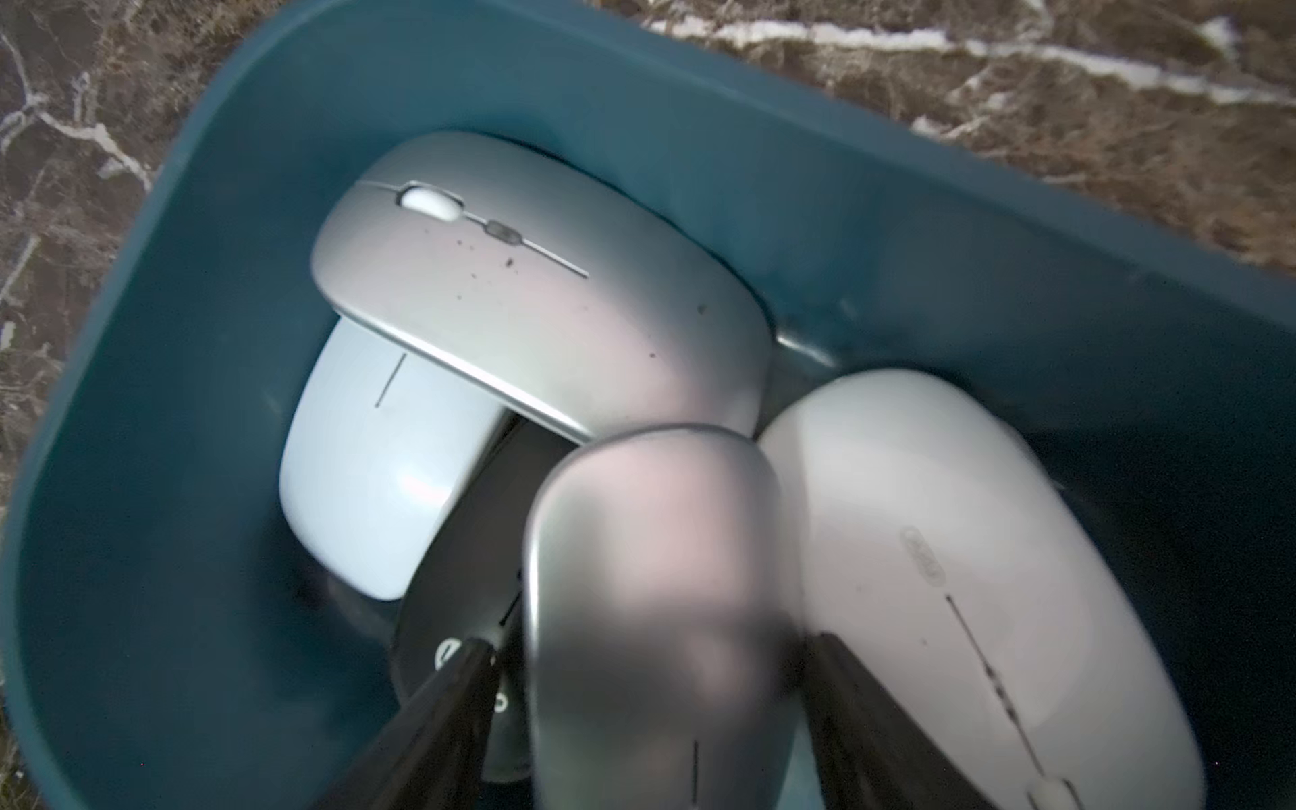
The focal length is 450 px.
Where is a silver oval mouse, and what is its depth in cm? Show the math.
Position in the image: (483, 254)
Edges: (356, 182), (758, 409)
Span in pixels = sqrt((758 - 356)**2 + (409 - 182)**2) = 462 px
Actual span ~ 10.7 cm
Distance = focal length * actual span / span in pixels = 450 * 10.7 / 462 = 10.4 cm
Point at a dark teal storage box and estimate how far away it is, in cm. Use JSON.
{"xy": [128, 622], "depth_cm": 10.3}
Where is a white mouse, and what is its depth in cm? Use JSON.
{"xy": [393, 431], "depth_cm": 12.1}
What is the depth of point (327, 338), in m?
0.131
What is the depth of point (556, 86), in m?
0.094
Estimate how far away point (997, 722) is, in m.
0.084
